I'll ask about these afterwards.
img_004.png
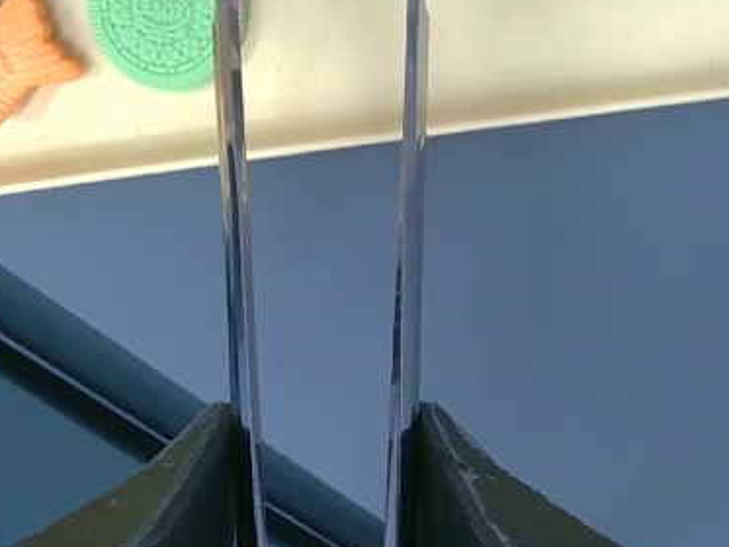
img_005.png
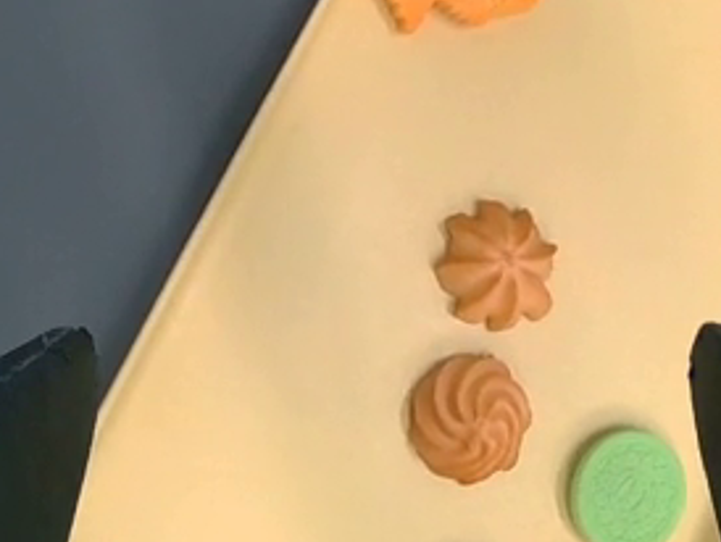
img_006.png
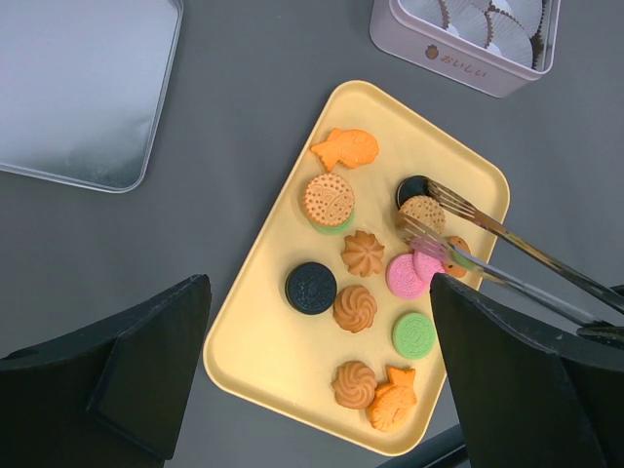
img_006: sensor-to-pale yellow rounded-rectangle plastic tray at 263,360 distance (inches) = 12.7
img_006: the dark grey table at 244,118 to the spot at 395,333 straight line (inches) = 9.4
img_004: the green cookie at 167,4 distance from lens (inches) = 8.4
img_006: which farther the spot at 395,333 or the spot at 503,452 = spot at 395,333
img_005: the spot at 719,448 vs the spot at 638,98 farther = spot at 638,98
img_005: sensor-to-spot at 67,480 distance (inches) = 5.4
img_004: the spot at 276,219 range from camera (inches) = 9.7
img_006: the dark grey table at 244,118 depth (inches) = 13.3
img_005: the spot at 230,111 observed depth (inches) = 12.6
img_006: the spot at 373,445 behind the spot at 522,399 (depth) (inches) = 10.1
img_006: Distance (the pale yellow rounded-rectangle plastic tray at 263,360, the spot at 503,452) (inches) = 10.0
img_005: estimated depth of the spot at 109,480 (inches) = 12.2
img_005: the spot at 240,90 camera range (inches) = 12.7
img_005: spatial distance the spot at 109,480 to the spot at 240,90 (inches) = 4.9
